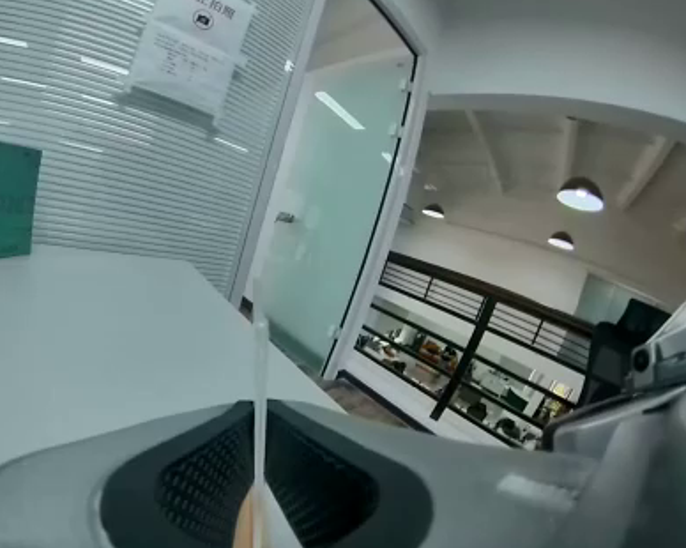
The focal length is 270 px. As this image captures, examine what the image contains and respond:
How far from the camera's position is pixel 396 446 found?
0.072m

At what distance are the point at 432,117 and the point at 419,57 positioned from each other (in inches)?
112.45

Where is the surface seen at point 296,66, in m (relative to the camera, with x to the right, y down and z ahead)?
(-0.138, -0.824, 0.894)

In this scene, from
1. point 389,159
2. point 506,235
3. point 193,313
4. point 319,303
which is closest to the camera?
point 193,313

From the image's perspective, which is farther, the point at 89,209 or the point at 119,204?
the point at 119,204

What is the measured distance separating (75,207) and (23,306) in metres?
0.455

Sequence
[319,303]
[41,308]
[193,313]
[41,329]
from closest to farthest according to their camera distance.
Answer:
1. [41,329]
2. [41,308]
3. [193,313]
4. [319,303]

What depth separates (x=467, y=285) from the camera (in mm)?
1658

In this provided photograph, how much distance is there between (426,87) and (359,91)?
48.9 centimetres

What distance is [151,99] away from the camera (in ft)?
1.867

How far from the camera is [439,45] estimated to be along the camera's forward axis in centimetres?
165.9

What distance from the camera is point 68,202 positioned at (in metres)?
0.472

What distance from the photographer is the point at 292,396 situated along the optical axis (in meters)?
0.338

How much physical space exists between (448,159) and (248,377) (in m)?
5.457

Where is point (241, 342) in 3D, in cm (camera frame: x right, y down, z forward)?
(-16.8, 11.8, 42.3)

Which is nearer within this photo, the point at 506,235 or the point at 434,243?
the point at 506,235

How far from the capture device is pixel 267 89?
2.820 ft

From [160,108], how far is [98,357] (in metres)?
0.763

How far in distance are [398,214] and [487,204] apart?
437.1 centimetres

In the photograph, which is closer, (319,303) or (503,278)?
(319,303)

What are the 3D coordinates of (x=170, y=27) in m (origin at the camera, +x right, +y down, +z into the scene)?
(-0.461, -0.767, 0.515)

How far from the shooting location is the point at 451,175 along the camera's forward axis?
17.651ft

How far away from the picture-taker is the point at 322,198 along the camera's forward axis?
2.003 meters
